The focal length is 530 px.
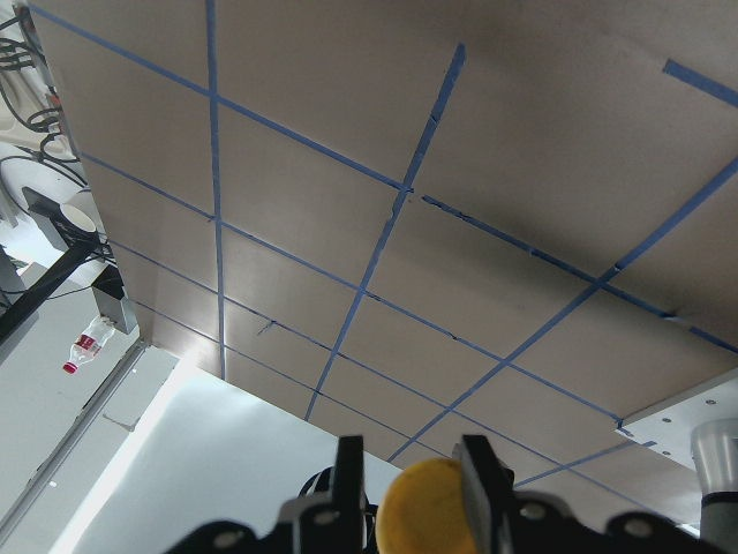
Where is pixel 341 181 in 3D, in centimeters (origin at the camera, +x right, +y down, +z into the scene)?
(-4.0, -10.8, 62.5)

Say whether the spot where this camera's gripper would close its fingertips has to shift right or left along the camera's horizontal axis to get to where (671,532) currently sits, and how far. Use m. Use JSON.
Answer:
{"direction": "right", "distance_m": 0.047}

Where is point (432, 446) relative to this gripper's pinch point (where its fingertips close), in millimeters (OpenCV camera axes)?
(116, 321, 1020)

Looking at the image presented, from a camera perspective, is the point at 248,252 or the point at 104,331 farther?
the point at 104,331

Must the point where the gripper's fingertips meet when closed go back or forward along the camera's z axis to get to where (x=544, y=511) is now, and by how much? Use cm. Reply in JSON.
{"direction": "back", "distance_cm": 4.5}

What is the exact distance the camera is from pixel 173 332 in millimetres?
1270

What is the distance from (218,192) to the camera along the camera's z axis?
74.2cm

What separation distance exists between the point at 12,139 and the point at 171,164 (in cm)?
42.5

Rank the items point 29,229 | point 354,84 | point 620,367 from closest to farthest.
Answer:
point 354,84, point 620,367, point 29,229

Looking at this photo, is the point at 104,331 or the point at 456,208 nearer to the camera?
the point at 456,208

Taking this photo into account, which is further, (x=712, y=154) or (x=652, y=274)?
(x=652, y=274)

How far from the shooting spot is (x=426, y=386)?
3.156 feet

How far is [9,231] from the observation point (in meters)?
1.331

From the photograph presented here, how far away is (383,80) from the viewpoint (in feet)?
1.627

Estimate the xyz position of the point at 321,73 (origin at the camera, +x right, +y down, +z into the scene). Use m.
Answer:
(-0.053, -0.194, 0.517)

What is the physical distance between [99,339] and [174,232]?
661mm

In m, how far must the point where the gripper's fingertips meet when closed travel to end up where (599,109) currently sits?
0.380

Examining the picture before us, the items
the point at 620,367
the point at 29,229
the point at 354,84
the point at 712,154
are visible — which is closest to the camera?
the point at 712,154

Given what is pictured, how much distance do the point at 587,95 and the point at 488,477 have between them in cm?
37.9

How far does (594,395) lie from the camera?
77.0cm

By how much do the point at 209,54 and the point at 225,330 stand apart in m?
0.691

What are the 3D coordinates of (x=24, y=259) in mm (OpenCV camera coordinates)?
(-943, -39, 1427)

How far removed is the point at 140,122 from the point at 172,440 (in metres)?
1.928

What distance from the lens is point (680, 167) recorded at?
0.449 metres

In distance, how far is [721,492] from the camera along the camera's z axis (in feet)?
2.104

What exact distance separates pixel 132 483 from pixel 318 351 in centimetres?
166.4

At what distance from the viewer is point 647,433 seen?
0.767m
